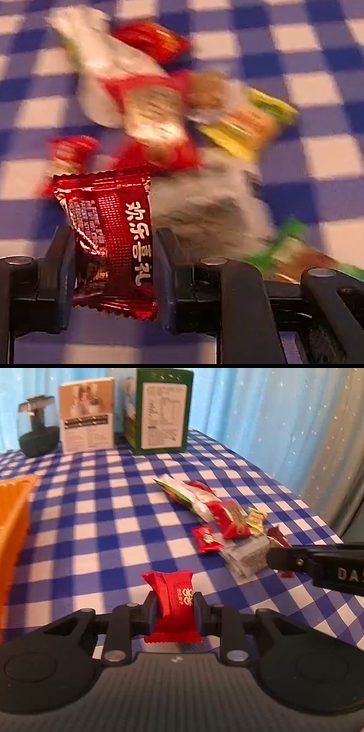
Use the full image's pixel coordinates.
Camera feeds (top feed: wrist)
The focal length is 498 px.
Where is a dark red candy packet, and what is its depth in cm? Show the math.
Location: (112, 246)
Edges: (99, 172), (107, 313)
Size in pixels = √((107 - 99)² + (313 - 172)²) = 141 px
Actual size ≈ 4.1 cm
Distance from the camera = focal length × actual size / size in pixels = 498 × 4.1 / 141 = 14.5 cm
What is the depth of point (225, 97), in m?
0.278
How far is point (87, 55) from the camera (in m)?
0.308
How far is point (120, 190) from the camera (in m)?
0.144
